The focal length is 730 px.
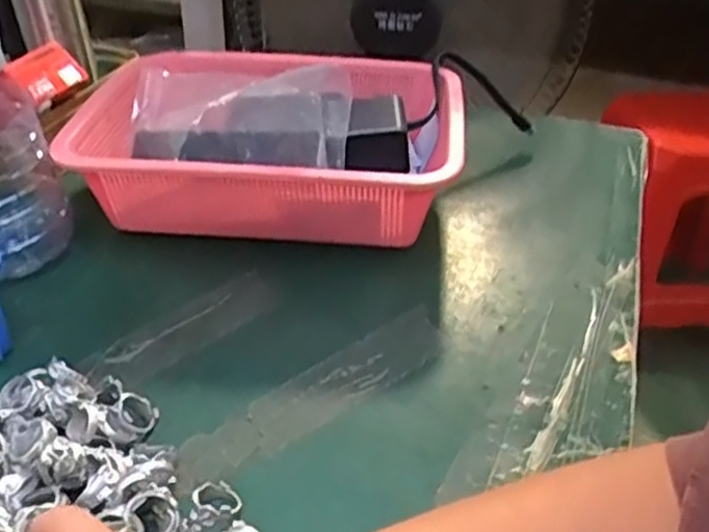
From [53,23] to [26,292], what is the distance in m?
0.272

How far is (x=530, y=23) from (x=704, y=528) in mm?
529

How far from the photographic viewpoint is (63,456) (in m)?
0.369

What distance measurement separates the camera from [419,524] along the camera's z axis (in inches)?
11.10

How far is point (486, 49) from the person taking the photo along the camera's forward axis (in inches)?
30.89

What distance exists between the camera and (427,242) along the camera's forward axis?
1.892 ft

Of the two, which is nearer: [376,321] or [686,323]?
[376,321]

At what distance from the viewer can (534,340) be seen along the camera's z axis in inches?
18.80

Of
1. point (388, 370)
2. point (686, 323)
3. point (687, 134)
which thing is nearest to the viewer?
point (388, 370)

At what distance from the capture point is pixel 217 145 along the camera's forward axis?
0.533 m

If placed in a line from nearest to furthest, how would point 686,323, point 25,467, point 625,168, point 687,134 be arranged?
point 25,467, point 625,168, point 687,134, point 686,323

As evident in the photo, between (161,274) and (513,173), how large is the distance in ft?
1.058

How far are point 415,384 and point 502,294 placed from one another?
0.108 metres

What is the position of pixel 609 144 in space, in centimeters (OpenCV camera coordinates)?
(23.5, -11.1, 66.9)

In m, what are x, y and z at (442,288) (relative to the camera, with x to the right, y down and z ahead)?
(0.064, 0.016, 0.527)

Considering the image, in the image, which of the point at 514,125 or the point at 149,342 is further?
the point at 514,125

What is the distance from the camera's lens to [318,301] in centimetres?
50.6

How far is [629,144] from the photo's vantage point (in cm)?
66.9

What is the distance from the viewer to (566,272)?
1.760 feet

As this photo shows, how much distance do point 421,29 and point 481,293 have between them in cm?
33.0

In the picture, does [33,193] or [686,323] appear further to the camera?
[686,323]

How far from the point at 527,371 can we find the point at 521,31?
39.5 centimetres

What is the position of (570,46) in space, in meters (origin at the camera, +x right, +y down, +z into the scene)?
(0.213, -0.217, 0.717)
